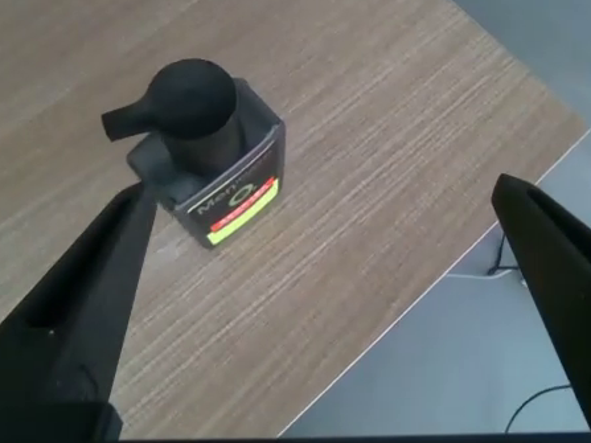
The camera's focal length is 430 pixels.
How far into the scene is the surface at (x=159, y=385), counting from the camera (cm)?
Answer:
The distance from the camera to the surface at (x=159, y=385) is 24.8 cm.
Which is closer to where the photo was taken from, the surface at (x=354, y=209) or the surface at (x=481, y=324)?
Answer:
In the comparison between the surface at (x=354, y=209) and the surface at (x=481, y=324), the closer to the camera is the surface at (x=354, y=209).
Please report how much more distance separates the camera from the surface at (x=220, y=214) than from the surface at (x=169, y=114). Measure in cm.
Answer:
The depth gap between the surface at (x=169, y=114) and the farther surface at (x=220, y=214) is 7.5 cm.
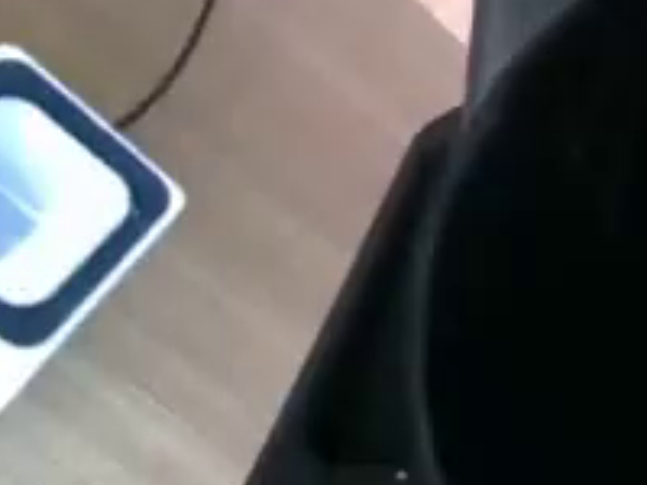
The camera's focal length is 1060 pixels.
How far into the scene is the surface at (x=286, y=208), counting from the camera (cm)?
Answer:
The distance from the camera to the surface at (x=286, y=208) is 58.3 cm.
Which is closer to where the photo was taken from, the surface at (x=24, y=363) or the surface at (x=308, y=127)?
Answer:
In the comparison between the surface at (x=24, y=363) and the surface at (x=308, y=127), the closer to the camera is the surface at (x=24, y=363).
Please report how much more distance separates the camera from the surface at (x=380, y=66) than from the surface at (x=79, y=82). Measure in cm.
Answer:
The depth gap between the surface at (x=79, y=82) and the farther surface at (x=380, y=66) is 12.3 cm.
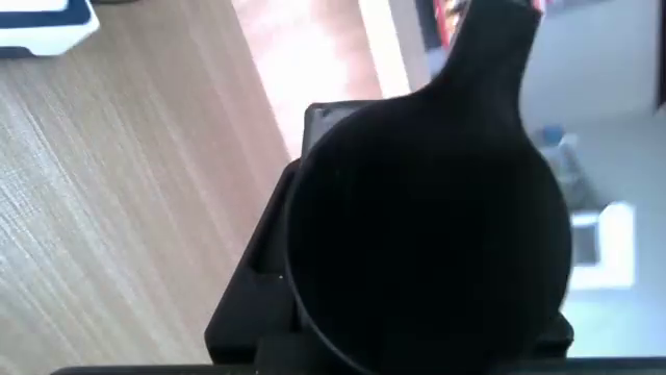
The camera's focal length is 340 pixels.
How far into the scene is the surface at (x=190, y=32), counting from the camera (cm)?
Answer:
The distance from the camera to the surface at (x=190, y=32) is 44.1 cm.
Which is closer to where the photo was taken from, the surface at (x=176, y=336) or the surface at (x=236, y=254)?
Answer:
In the comparison between the surface at (x=176, y=336) and the surface at (x=236, y=254), the closer to the camera is the surface at (x=176, y=336).
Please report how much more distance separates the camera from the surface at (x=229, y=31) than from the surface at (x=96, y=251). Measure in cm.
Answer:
The depth gap between the surface at (x=96, y=251) and the farther surface at (x=229, y=31) is 20.5 cm.
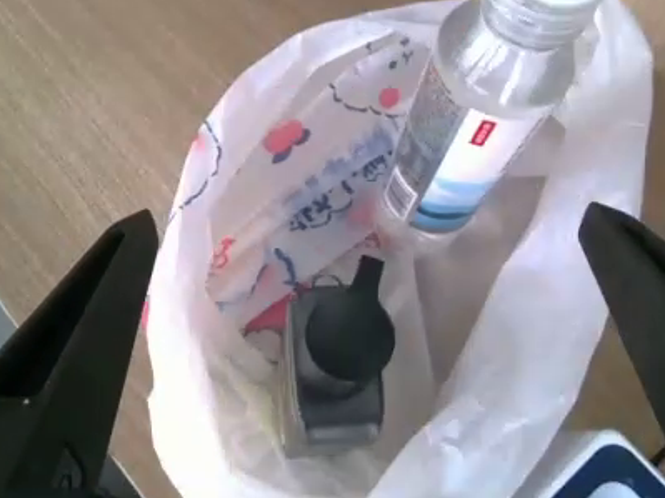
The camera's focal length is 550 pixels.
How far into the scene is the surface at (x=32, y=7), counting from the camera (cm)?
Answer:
The distance from the camera to the surface at (x=32, y=7) is 39.5 cm.
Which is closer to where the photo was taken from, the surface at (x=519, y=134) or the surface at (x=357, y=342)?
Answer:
In the comparison between the surface at (x=519, y=134) and the surface at (x=357, y=342), the closer to the camera is the surface at (x=357, y=342).
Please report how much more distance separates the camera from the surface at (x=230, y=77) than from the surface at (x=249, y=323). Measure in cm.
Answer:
The depth gap between the surface at (x=249, y=323) and the farther surface at (x=230, y=77) is 7.3 cm.
